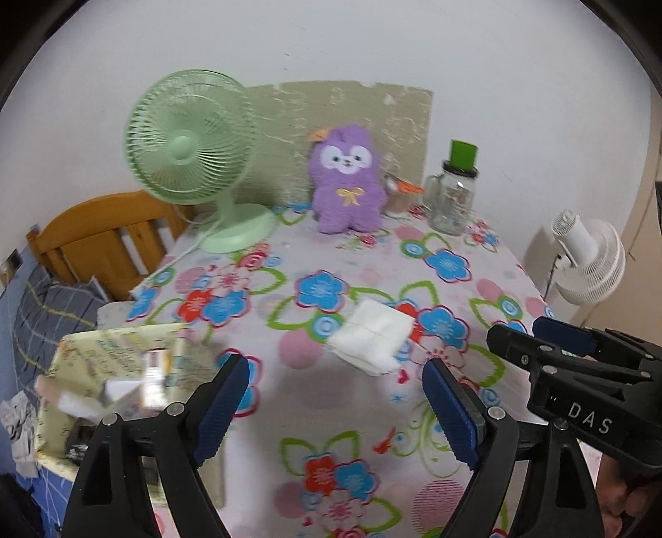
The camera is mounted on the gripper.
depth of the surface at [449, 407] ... 8.0 cm
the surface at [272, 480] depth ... 17.8 cm
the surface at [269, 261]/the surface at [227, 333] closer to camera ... The surface at [227, 333]
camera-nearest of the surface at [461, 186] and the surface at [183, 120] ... The surface at [183, 120]
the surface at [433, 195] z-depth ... 44.6 cm
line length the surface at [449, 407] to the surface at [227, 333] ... 28.3 cm
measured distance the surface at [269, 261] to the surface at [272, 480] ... 31.9 cm
